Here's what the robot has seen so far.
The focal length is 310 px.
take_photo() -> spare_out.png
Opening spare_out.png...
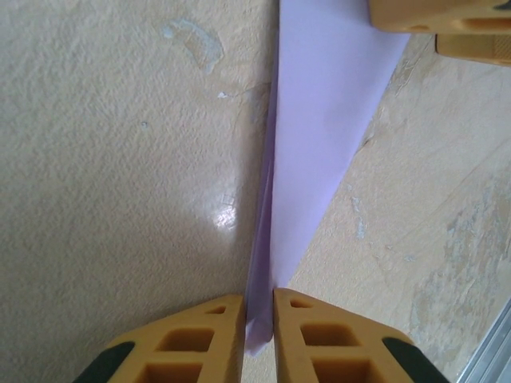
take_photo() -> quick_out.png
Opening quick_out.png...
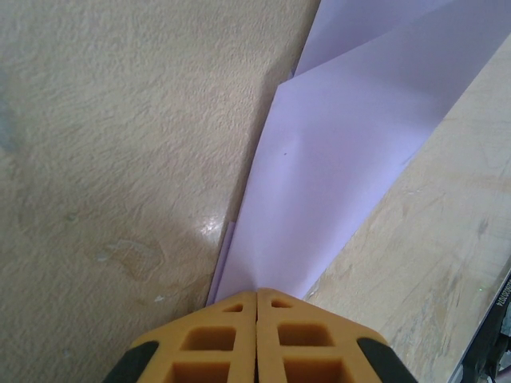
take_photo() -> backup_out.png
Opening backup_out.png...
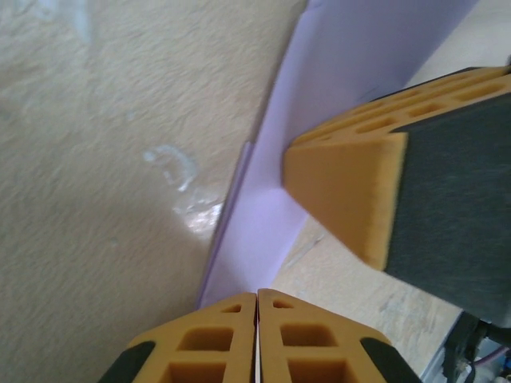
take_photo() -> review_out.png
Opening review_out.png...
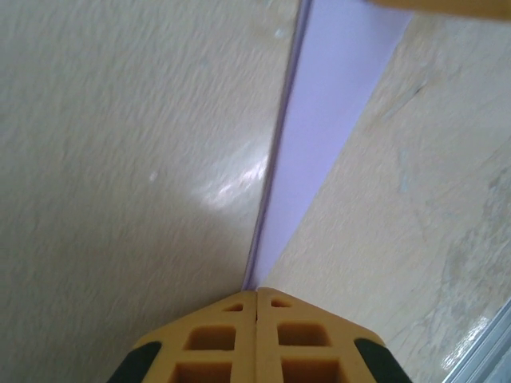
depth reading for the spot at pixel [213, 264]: 8.3 centimeters
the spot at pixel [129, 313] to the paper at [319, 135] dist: 6.8 centimeters
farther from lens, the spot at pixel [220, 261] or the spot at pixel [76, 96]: the spot at pixel [220, 261]
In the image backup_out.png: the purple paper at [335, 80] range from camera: 10.9 centimeters
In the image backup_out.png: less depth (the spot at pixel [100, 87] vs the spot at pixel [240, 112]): the spot at pixel [100, 87]
